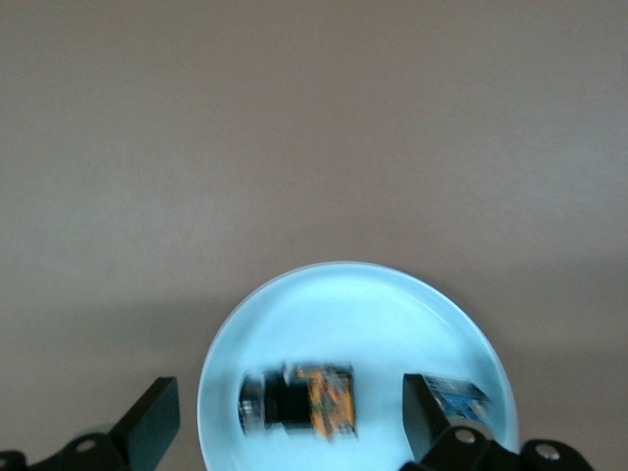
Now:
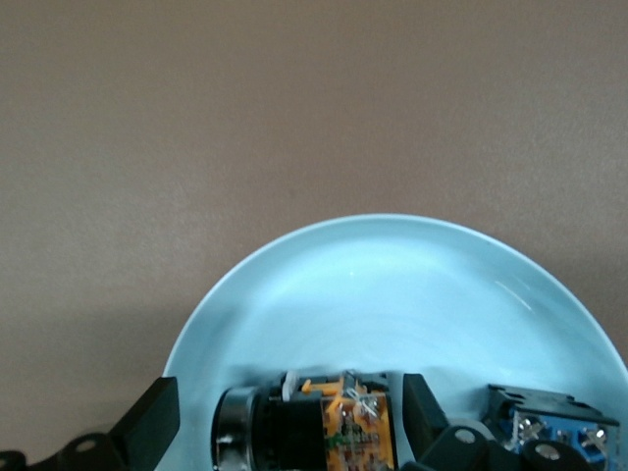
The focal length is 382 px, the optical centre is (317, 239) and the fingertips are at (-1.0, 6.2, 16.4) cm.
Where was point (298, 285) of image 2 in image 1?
[296, 304]
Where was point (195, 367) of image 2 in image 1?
[227, 354]
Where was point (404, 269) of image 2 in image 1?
[367, 296]
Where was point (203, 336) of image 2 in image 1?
[232, 335]
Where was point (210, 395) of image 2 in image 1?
[237, 375]
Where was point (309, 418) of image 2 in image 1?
[301, 393]
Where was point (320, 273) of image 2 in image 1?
[311, 296]
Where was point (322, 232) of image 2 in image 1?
[312, 272]
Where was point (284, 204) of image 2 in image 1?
[286, 248]
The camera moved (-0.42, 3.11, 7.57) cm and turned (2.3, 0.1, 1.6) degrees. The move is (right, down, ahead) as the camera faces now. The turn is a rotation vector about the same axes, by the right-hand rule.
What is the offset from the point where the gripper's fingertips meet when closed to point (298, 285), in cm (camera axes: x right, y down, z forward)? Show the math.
Match in image 1: (296, 304)
Lens distortion: small
With the camera's turn undone = (296, 304) rotated by (-2.3, -0.1, -1.6) degrees = (297, 320)
Parallax in y = 320 − 285 = 35 px
Pixels from centre = 320 − 239 = 81 px
Depth = (focal length × move down − pixels from centre × move ahead) ÷ parallax = (382 × 3.11 − 81 × 7.57) ÷ 35 = (1188.02 − 613.17) ÷ 35 = 574.85 ÷ 35 = 16.4 cm
Right of the camera = (x − centre x) × depth ÷ focal length = (298 − 317) × 16.4 ÷ 382 = -0.8 cm
Down from the camera = (y − centre y) × depth ÷ focal length = (285 − 239) × 16.4 ÷ 382 = 2.0 cm
From the fingertips = (right, down, depth) − fingertips = (-0.8, 2.0, 16.4) − (-1.0, 6.2, 16.4) = (0.2, -4.2, 0.0) cm
Between the fingers? no
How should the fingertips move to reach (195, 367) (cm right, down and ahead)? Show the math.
Match in image 1: (227, 354)
Lens distortion: small
With the camera's turn undone = (227, 354) rotated by (-2.3, -0.1, -1.6) degrees = (229, 374)
Parallax in x = 229 − 195 = 34 px
Pixels from centre = 229 − 317 = -88 px
Depth = (focal length × move right − pixels from centre × move ahead) ÷ parallax = (382 × (-0.42) − (-88) × 7.57) ÷ 34 = (-160.44 − (-666.16)) ÷ 34 = 505.72 ÷ 34 = 14.9 cm
Right of the camera = (x − centre x) × depth ÷ focal length = (195 − 317) × 14.9 ÷ 382 = -4.8 cm
Down from the camera = (y − centre y) × depth ÷ focal length = (367 − 239) × 14.9 ÷ 382 = 5.0 cm
From the fingertips = (right, down, depth) − fingertips = (-4.8, 5.0, 14.9) − (-1.0, 6.2, 16.4) = (-3.8, -1.2, -1.5) cm
Between the fingers? maybe
